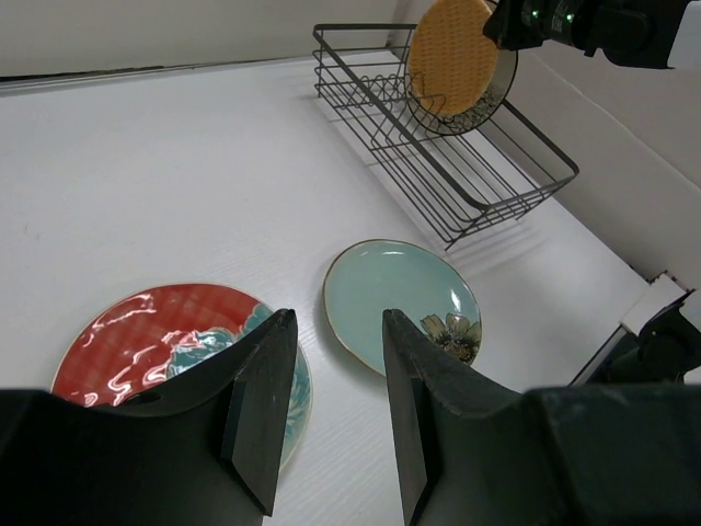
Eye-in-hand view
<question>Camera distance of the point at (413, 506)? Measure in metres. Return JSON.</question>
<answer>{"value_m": 0.081}</answer>
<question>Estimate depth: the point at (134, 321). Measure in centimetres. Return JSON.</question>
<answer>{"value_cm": 39.7}</answer>
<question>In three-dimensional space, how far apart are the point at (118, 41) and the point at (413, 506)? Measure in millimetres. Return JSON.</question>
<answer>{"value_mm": 744}</answer>
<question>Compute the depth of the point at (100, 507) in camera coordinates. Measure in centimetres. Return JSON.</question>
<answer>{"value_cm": 4.3}</answer>
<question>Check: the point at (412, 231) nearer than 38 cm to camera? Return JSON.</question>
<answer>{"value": false}</answer>
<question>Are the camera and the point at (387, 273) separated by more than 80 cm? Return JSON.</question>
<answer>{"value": false}</answer>
